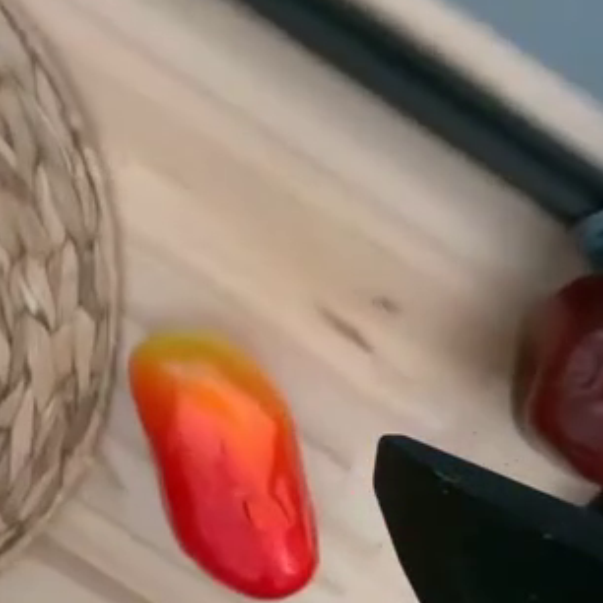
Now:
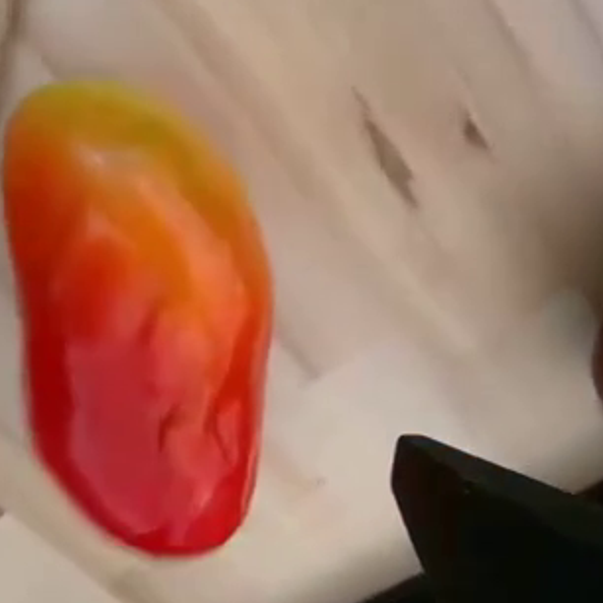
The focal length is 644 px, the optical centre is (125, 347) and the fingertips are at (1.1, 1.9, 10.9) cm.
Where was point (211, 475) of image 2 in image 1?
[281, 529]
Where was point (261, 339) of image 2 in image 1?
[289, 442]
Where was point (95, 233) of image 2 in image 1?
[185, 408]
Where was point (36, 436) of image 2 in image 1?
[177, 535]
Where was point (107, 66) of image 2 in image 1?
[171, 320]
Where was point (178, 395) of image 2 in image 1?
[248, 482]
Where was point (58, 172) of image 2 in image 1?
[159, 380]
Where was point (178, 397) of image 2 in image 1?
[249, 484]
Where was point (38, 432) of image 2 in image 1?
[178, 531]
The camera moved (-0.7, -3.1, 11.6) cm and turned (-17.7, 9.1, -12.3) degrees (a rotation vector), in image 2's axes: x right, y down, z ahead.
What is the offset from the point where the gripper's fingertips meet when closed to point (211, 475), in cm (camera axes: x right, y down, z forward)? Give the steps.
Match in image 1: (281, 529)
Lens distortion: small
With the camera's turn undone = (281, 529) rotated by (17.7, -9.1, 12.3) degrees = (153, 341)
Disparity in y = 341 - 475 = -134 px
Pixels from centre = 341 - 347 = -6 px
Depth = (focal length * move down - pixels from centre * move ahead) / disparity = (644 * (-3.1) - (-6) * 11.6) / (-134) = (-1996.4 - (-69.6)) / (-134) = -1926.8 / (-134) = 14.4 cm
Right of the camera = (x - centre x) * depth / focal length = (211 - 125) * 14.4 / 644 = 1.9 cm
Down from the camera = (y - centre y) * depth / focal length = (475 - 347) * 14.4 / 644 = 2.9 cm
Offset = (right, down, depth) - fingertips = (1.9, 2.9, 14.4) - (1.1, 1.9, 10.9) = (0.8, 1.0, 3.5) cm
Is that point where the fingertips would close? no
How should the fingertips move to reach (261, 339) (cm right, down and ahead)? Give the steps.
Match in image 1: (289, 442)
Lens distortion: small
With the camera's turn undone = (289, 442) rotated by (17.7, -9.1, 12.3) degrees = (181, 264)
Disparity in x = 181 - 261 = -80 px
Pixels from centre = 181 - 125 = 56 px
Depth = (focal length * move right - pixels from centre * move ahead) / disparity = (644 * (-0.7) - 56 * 11.6) / (-80) = (-450.8 - 649.6) / (-80) = -1100.4 / (-80) = 13.8 cm
Right of the camera = (x - centre x) * depth / focal length = (261 - 125) * 13.8 / 644 = 2.9 cm
Down from the camera = (y - centre y) * depth / focal length = (339 - 347) * 13.8 / 644 = -0.2 cm
Offset = (right, down, depth) - fingertips = (2.9, -0.2, 13.8) - (1.1, 1.9, 10.9) = (1.8, -2.1, 2.9) cm
Is that point where the fingertips would close? no
